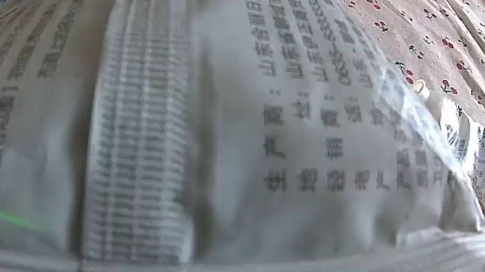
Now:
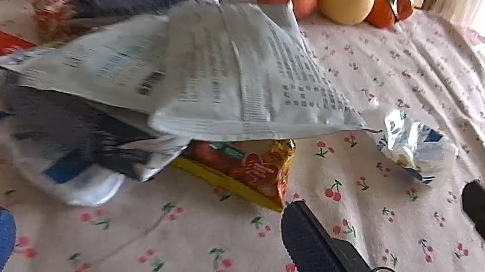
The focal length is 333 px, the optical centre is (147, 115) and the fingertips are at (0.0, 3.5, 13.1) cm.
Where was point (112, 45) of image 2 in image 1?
out of view
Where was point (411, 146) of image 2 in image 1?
[470, 165]
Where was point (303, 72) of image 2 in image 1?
[329, 33]
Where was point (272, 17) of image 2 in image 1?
out of view
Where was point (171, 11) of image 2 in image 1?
out of view
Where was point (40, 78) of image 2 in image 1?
out of view
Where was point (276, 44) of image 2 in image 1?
out of view
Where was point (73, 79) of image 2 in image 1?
out of view
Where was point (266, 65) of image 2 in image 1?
[208, 20]
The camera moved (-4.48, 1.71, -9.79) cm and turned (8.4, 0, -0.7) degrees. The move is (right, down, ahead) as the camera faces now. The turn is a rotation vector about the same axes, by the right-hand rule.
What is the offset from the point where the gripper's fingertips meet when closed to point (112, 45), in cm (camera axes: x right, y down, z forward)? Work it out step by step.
In image 1: out of view, so can't triangulate
Depth by eye ≈ 19.7 cm
Right of the camera = (x - centre x) · depth / focal length = (112 - 147) · 19.7 / 333 = -2.1 cm
Down from the camera = (y - centre y) · depth / focal length = (45 - 115) · 19.7 / 333 = -4.1 cm
Offset = (right, down, depth) - fingertips = (-2.1, -4.1, 19.7) - (0.0, 3.5, 13.1) = (-2.1, -7.6, 6.6) cm
Would closing now pinch that exact spot? no
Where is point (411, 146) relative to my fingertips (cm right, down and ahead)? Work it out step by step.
In image 1: (470, 165)
Lens distortion: too large to triangulate
Depth by eye ≈ 19.2 cm
Right of the camera ≈ 19.9 cm
Down from the camera ≈ 2.4 cm
Offset = (right, down, depth) - fingertips = (19.9, 2.4, 19.2) - (0.0, 3.5, 13.1) = (19.9, -1.1, 6.1) cm
Would closing now pinch that exact spot? no
